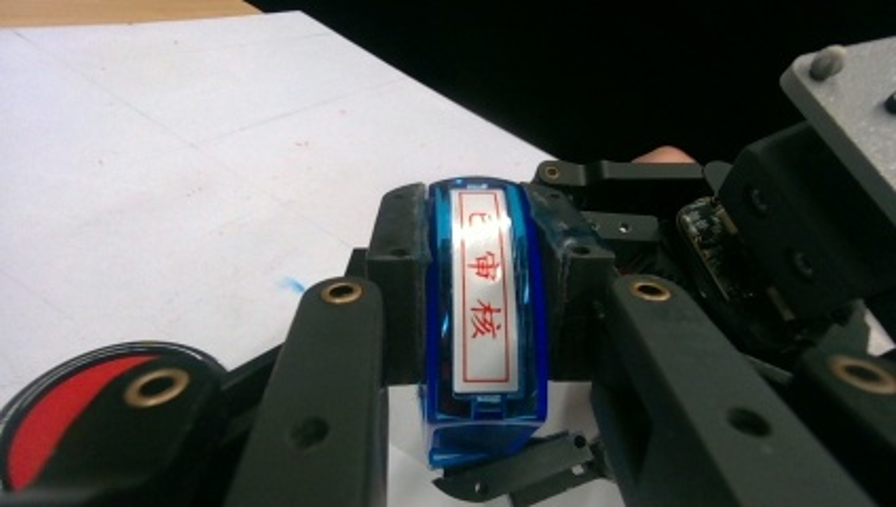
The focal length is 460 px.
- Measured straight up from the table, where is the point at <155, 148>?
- It's 0.0 cm up.
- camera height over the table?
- It's 17.5 cm up.
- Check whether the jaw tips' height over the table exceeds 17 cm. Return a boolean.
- false
